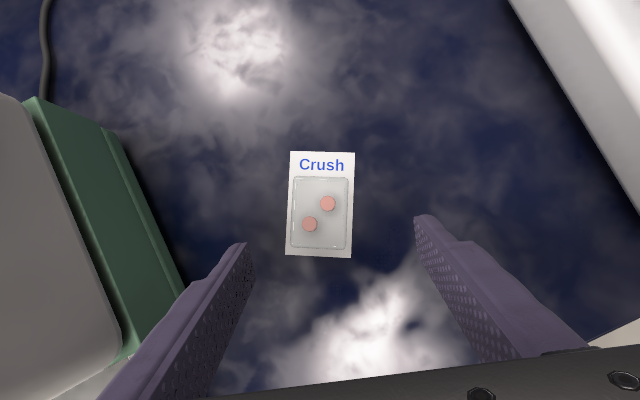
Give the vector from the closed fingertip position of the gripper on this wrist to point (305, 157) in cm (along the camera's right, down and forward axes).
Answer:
(-1.8, -6.1, 7.6)

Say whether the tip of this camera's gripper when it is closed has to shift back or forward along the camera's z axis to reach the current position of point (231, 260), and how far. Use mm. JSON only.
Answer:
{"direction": "back", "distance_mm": 25}

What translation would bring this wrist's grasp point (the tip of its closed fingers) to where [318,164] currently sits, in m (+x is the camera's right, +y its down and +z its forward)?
(-0.008, -0.055, 0.074)

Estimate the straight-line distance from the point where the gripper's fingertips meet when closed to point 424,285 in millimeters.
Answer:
100

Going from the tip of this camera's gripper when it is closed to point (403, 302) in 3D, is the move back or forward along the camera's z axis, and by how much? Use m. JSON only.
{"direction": "forward", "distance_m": 0.062}

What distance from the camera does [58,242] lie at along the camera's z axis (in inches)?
6.95

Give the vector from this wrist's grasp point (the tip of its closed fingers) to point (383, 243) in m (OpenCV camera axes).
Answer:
(0.040, 0.005, 0.067)

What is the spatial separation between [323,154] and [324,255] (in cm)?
7.7

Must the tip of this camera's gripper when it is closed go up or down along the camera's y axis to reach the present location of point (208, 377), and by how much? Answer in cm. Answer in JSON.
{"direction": "down", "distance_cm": 3.5}

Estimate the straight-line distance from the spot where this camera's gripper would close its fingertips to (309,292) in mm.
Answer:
82

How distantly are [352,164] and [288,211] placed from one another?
0.200 feet

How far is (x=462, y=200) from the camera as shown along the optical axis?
0.27 m

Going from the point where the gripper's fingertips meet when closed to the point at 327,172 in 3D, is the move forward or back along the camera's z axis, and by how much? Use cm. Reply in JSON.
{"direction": "forward", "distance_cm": 7.4}

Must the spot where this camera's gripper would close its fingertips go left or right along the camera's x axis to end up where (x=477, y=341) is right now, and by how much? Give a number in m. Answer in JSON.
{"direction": "right", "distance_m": 0.044}

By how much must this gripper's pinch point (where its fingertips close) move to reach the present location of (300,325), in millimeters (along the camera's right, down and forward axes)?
(-22, 66, 67)

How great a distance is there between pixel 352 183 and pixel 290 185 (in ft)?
0.16

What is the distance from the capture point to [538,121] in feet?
0.89

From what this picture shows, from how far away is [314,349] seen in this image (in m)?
0.27

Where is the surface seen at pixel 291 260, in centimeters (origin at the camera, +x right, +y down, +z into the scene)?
(-2.2, 4.6, 27.8)

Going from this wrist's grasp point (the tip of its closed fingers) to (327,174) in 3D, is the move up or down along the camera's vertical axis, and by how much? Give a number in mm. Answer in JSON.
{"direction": "up", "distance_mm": 47}
